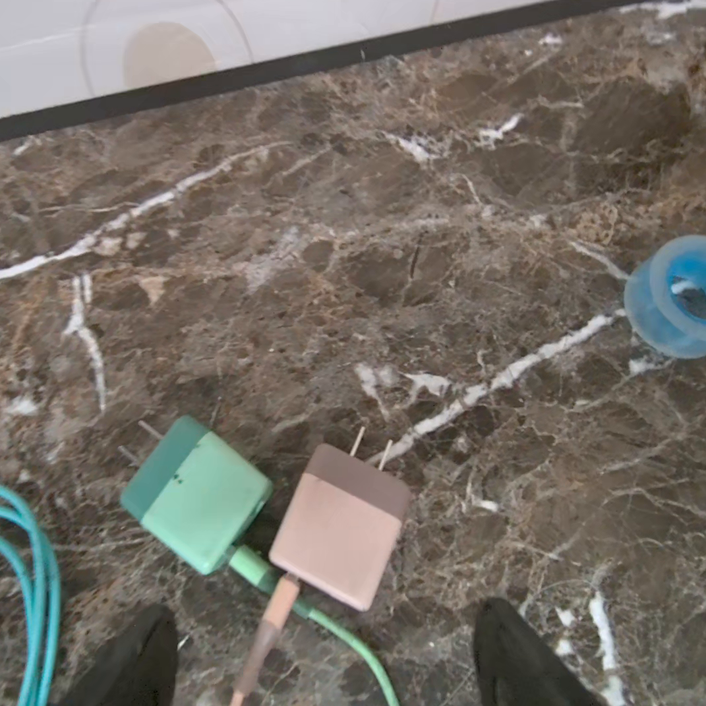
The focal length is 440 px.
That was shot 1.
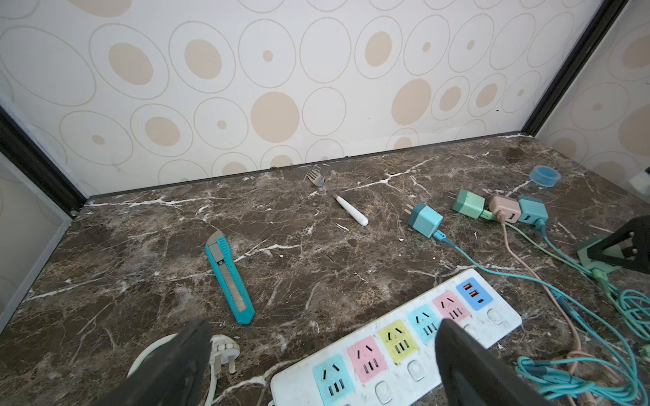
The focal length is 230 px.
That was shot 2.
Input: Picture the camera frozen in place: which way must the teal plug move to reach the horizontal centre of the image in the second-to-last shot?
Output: right
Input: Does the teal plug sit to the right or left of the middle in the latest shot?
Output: right
